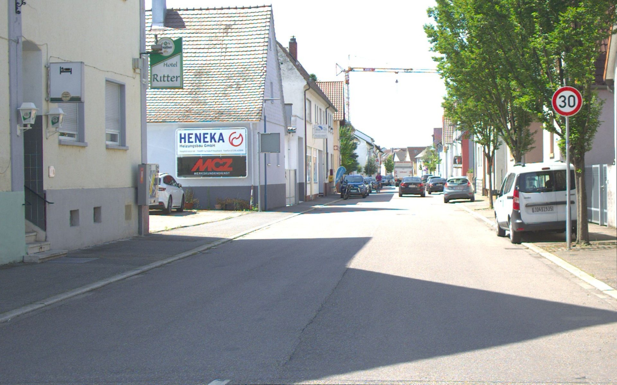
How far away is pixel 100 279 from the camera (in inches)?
661

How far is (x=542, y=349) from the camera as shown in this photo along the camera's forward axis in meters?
9.87

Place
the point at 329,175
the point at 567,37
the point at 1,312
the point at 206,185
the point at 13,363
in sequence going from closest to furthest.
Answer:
the point at 13,363
the point at 1,312
the point at 567,37
the point at 206,185
the point at 329,175

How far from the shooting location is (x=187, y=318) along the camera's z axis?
12.1 m

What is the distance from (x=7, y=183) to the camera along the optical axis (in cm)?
1887

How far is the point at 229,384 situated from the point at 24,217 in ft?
40.1

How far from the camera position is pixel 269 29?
50.2 metres

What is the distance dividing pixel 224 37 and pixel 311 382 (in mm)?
43134

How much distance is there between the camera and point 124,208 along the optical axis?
84.4ft

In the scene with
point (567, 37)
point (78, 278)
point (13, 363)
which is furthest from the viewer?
point (567, 37)

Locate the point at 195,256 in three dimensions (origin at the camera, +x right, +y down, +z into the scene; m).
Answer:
(-2.24, 1.36, 22.20)

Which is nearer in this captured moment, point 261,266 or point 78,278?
point 78,278

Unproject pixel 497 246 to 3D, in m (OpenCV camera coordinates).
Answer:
(4.12, 1.24, 23.72)

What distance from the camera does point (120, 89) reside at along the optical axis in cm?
2621

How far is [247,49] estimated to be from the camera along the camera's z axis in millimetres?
49647

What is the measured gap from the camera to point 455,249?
22.7 m

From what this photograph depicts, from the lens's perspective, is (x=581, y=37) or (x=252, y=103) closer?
(x=581, y=37)

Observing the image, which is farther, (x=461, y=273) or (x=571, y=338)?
(x=461, y=273)

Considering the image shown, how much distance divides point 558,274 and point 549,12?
7.16 metres

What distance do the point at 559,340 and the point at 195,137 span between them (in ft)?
124

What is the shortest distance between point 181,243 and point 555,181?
8.55m

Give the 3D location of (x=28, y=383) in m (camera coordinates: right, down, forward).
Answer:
(-2.15, 1.50, 8.54)

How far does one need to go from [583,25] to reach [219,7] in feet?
107
